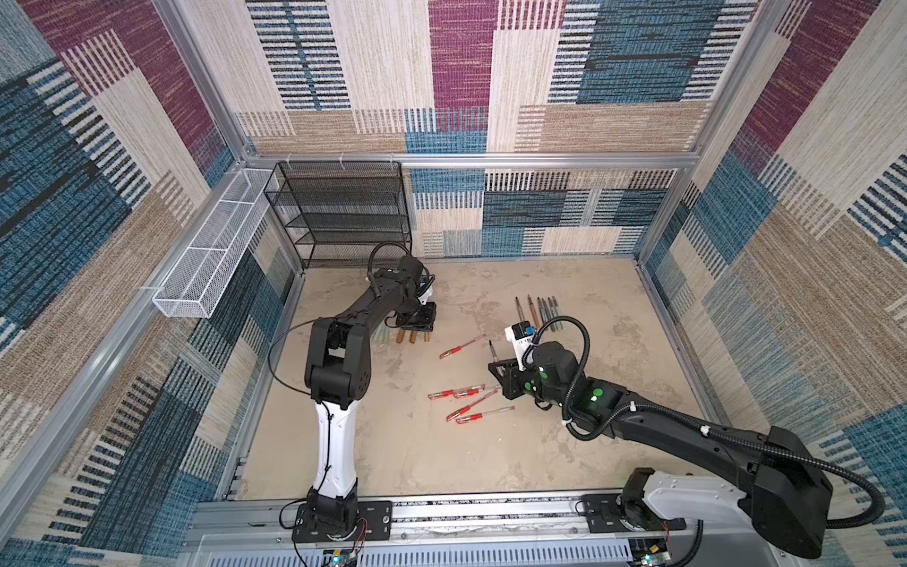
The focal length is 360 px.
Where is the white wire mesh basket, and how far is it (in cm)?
(191, 286), 71.3 cm
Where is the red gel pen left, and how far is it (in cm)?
(454, 394), 92.1 cm
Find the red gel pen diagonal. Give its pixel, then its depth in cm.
(464, 409), 89.7 cm
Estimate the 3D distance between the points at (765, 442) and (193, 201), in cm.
108.8
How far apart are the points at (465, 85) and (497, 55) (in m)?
0.091
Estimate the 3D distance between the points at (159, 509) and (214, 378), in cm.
26.4
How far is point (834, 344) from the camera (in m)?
0.630
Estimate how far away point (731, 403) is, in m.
0.882
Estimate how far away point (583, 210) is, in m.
1.126
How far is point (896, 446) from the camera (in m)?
0.547
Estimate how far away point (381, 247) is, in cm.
92.0
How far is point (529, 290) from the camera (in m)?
1.142
